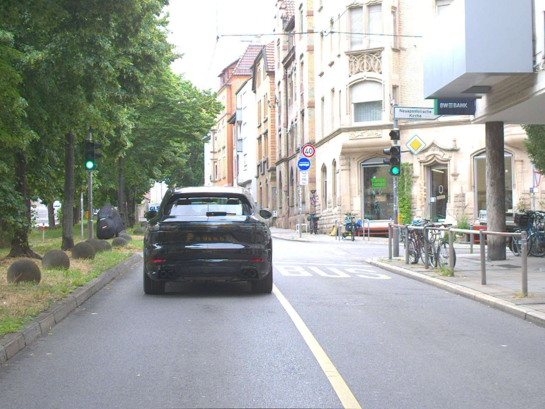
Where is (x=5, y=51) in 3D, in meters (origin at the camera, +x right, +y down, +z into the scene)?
(-3.95, -2.25, 17.21)

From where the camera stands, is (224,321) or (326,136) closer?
(224,321)

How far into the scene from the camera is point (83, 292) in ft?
53.7

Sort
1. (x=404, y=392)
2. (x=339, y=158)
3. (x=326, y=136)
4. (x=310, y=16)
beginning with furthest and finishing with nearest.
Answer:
(x=310, y=16) → (x=326, y=136) → (x=339, y=158) → (x=404, y=392)

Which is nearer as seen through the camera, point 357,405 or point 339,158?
point 357,405

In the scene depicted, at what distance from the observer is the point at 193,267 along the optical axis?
1668 centimetres

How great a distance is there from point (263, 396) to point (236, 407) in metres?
0.44

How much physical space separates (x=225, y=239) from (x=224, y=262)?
335 millimetres

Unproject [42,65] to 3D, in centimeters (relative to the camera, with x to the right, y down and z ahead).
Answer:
(-404, -242, 2041)

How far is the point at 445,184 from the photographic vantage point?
52733 mm

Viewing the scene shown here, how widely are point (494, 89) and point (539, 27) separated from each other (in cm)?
368

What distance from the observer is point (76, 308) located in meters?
14.8

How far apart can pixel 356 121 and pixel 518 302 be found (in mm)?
37101

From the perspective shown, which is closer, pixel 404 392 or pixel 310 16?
pixel 404 392

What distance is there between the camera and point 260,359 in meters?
10.9

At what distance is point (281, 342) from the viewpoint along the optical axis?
1203 cm

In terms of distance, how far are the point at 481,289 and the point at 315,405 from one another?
10.6m

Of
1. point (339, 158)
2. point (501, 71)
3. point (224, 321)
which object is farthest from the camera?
point (339, 158)

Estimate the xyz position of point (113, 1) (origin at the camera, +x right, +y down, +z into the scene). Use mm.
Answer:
(-2080, -2637, 15259)

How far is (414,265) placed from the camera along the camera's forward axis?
26.2 meters

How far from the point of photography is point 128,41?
879 inches

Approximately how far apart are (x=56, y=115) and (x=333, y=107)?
3970 centimetres

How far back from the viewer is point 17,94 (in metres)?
16.9
